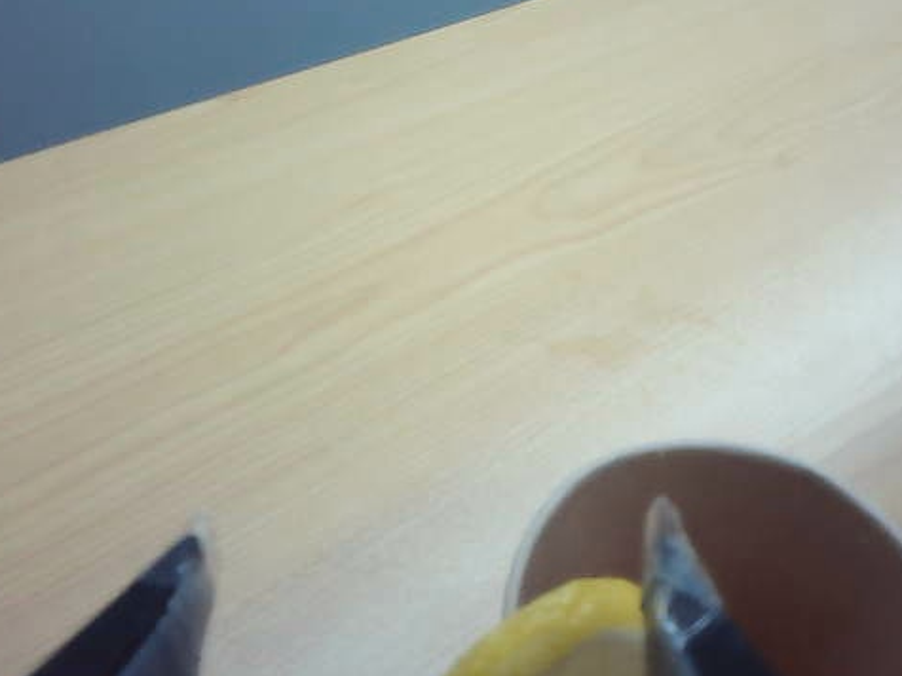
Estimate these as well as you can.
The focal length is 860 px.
nearer jaws the slice at (x=549, y=638) vs the cup at (x=794, y=547) - the slice
